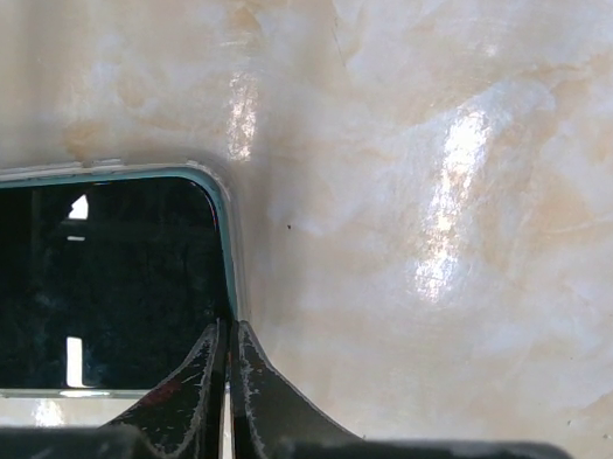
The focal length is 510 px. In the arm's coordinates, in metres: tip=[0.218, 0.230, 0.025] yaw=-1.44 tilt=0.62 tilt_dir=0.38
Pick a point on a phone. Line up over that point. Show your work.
Phone: pixel (46, 276)
Going straight down, the gripper lands at: (236, 313)
Offset right in the image ≈ -0.060 m
Offset up in the image ≈ 0.012 m
Image right, in the arm's axes = (cos(yaw), sin(yaw)) = (cos(-1.44), sin(-1.44)) = (0.130, -0.991)
Image up, in the arm's axes = (-sin(yaw), cos(yaw)) = (0.991, 0.130)
Move = offset right * image right + offset up * image up = -0.060 * (0.130, -0.991) + 0.012 * (0.991, 0.130) = (0.004, 0.061) m
Goal = tip + move = (0.218, 0.230) + (0.004, 0.061) = (0.222, 0.291) m
Distance to move = sqrt(0.004^2 + 0.061^2) = 0.061 m
Already lined up (within 0.02 m)? 0.061 >= 0.02, so no
